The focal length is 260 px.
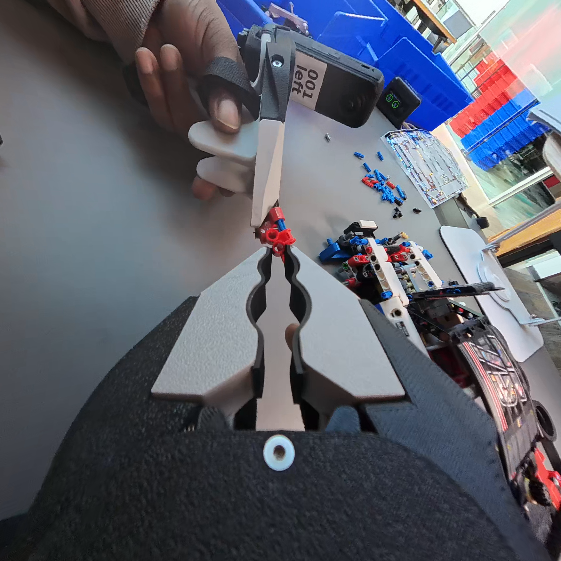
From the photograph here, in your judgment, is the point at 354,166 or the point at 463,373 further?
the point at 354,166

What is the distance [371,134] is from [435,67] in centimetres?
24.1

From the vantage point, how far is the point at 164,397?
64 millimetres

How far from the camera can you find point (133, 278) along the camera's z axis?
157 millimetres

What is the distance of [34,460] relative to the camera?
0.109 metres

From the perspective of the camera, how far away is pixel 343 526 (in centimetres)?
4.2

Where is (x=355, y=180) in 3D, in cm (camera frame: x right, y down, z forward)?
(10.4, -13.9, 35.2)

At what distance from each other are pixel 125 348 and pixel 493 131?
17.910 feet

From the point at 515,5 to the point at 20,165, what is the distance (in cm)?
588.8

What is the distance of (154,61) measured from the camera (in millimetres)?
160

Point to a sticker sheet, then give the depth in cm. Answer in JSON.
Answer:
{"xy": [422, 168], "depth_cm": 46.9}

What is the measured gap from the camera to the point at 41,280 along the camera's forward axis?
0.440 feet

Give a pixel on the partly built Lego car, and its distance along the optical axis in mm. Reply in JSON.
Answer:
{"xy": [389, 272], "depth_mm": 212}

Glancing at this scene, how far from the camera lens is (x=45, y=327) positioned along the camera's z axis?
0.127m

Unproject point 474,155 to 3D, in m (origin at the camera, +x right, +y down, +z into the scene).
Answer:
(3.121, -2.027, 4.075)

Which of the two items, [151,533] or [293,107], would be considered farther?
[293,107]

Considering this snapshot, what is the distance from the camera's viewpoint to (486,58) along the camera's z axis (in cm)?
388.8

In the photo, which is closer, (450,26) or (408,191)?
(408,191)

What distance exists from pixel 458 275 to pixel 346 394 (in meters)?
0.408
